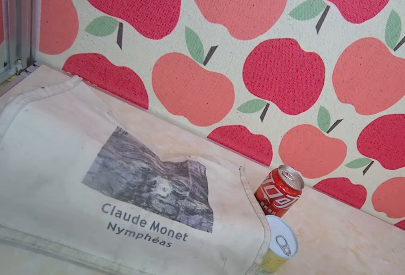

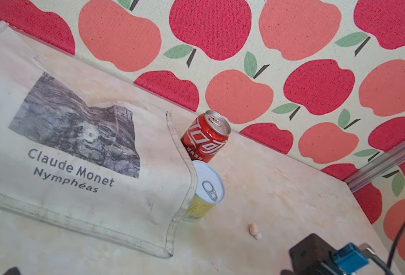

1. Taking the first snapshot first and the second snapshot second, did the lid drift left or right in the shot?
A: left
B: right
A
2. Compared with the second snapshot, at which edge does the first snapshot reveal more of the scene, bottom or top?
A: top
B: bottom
A
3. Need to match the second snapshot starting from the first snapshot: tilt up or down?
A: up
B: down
B
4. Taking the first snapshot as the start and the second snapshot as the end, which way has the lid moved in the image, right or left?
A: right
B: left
B
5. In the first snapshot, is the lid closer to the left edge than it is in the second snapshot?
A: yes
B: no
B
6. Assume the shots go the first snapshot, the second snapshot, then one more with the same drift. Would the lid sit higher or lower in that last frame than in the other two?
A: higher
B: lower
A
